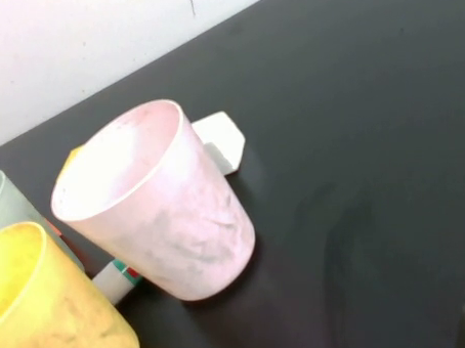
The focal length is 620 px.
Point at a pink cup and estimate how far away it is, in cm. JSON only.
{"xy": [161, 209], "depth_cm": 23.5}
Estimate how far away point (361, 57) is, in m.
0.345
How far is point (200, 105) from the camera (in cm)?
40.4
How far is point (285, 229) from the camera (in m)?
0.282
